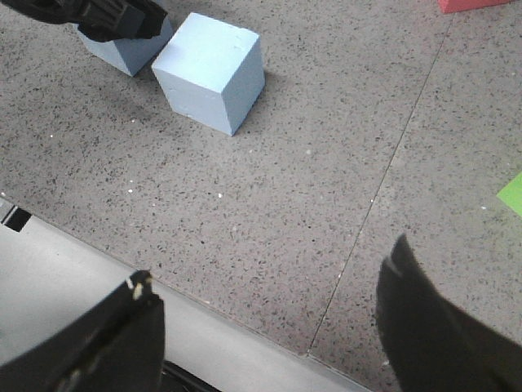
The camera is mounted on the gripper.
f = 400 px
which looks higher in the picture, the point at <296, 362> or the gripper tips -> the gripper tips
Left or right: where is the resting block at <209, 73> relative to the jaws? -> left
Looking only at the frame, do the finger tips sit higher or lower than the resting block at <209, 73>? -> lower
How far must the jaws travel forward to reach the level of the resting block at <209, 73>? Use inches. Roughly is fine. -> 8 in
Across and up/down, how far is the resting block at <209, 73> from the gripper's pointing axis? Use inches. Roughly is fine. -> left by 2 in; up by 2 in
